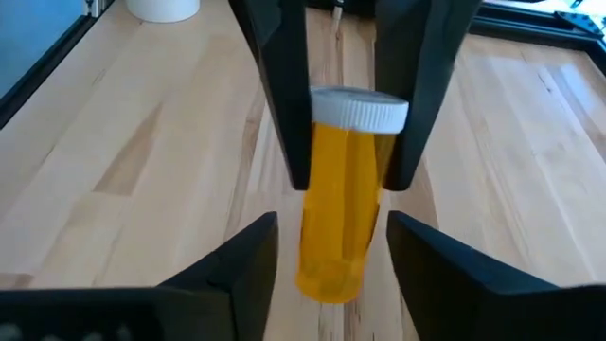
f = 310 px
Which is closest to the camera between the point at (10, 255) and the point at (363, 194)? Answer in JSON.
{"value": "point at (363, 194)"}
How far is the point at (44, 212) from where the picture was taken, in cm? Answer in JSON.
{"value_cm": 23.3}
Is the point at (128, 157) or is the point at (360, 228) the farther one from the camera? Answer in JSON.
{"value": "point at (128, 157)"}
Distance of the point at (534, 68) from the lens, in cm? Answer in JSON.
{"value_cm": 44.2}
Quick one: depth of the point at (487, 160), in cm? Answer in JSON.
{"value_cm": 32.6}
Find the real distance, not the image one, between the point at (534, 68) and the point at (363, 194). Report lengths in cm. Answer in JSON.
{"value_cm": 49.4}
